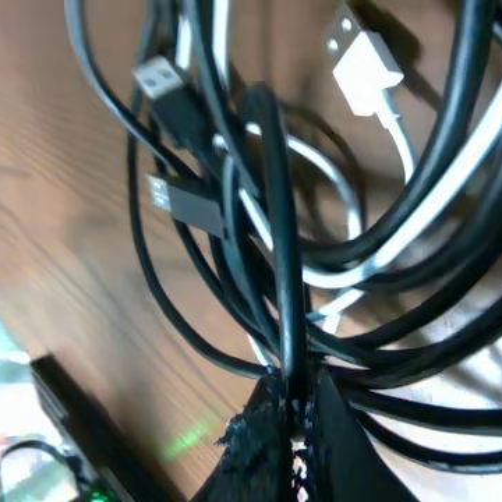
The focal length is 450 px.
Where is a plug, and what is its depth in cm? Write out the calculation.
Pixel: (368, 74)
Opposite edges: (333, 73), (385, 43)
Span in the image = √((385 − 333)² + (73 − 43)²) = 60 px
True span ≈ 1.5 cm
Distance = focal length × true span ÷ span in the image = 450 × 1.5 ÷ 60 = 11.2 cm
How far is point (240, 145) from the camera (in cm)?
12.3
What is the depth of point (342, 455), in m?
0.060
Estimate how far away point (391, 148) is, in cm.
11.5
